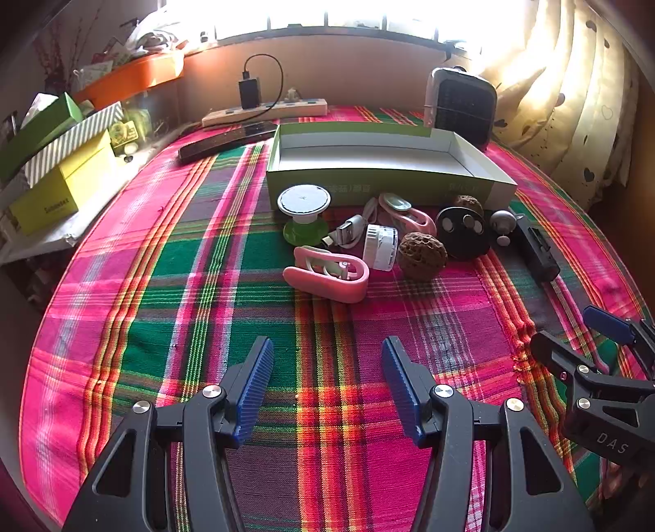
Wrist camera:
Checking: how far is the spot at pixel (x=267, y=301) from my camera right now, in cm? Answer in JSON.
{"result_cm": 14.5}
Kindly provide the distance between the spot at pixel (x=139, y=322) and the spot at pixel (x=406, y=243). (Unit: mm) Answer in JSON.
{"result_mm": 179}
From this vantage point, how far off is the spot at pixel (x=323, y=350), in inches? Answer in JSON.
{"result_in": 4.9}
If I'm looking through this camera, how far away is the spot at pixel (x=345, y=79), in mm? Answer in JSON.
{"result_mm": 476}
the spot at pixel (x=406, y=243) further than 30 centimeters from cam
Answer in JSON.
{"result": false}
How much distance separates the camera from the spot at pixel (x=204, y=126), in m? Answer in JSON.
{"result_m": 0.400}
